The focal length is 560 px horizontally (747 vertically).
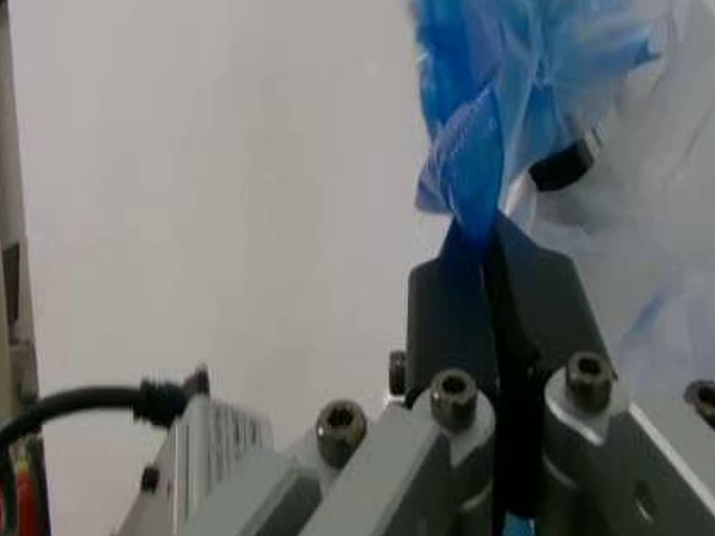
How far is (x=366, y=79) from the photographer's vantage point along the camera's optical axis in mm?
453

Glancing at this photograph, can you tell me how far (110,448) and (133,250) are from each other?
0.19m

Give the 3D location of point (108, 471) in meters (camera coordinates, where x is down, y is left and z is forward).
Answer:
(0.188, 0.305, 0.730)

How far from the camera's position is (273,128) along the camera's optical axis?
0.52 m

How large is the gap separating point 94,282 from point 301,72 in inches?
15.16

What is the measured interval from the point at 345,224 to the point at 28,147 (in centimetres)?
58.9

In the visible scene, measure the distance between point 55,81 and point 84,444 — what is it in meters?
0.36

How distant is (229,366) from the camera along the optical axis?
1.886ft

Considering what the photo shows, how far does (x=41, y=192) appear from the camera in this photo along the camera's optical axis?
0.80 m

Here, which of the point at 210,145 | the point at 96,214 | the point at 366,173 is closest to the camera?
the point at 366,173

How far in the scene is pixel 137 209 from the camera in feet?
2.18

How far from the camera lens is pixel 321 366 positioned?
49.5 cm

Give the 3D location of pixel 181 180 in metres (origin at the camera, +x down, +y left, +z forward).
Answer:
(-0.071, 0.185, 0.611)

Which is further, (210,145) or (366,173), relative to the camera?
(210,145)

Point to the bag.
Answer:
[504,62]

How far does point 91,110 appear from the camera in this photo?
0.71 metres

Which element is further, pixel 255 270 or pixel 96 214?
pixel 96 214

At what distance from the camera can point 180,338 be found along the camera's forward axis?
62.6 centimetres
